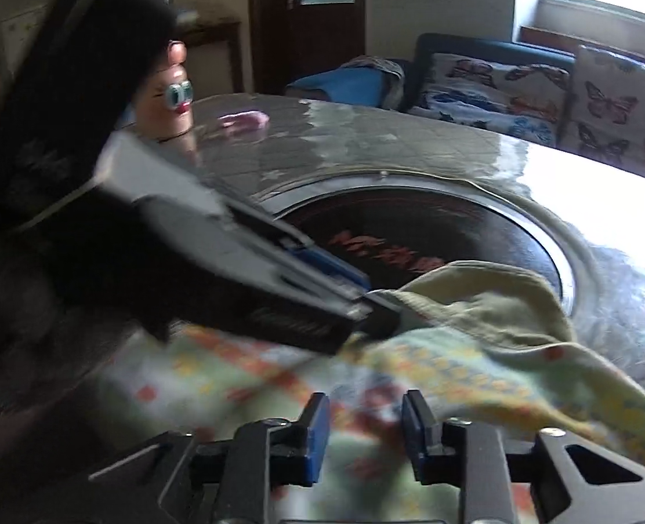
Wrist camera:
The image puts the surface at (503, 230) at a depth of 13.1 inches.
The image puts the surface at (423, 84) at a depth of 69.6 inches.
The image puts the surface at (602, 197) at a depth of 15.0 inches.
